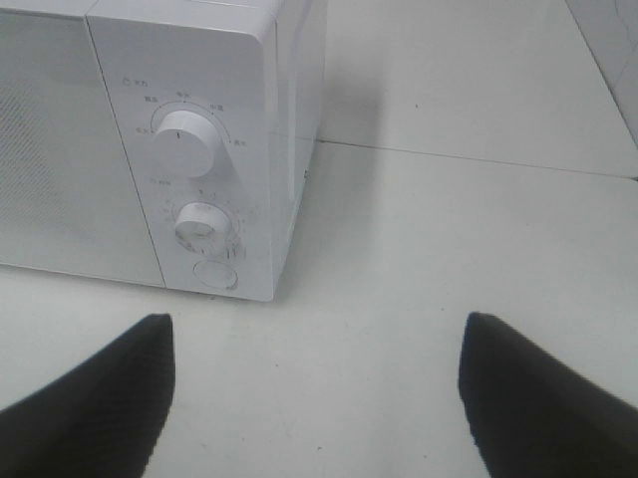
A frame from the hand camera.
the point at <80, 71> vs the point at <275, 404> nearer	the point at <80, 71>
the point at <457, 135> range from camera	0.619 meters
distance from camera to the point at <498, 166>	0.583 meters
the point at <148, 263> distance from viewpoint	0.404 meters
sensor-to-point at <439, 410> distance	0.379 meters
the point at <195, 430> z distance from camera	0.362 meters
distance the point at <80, 71> to the point at <148, 263>	0.171 meters
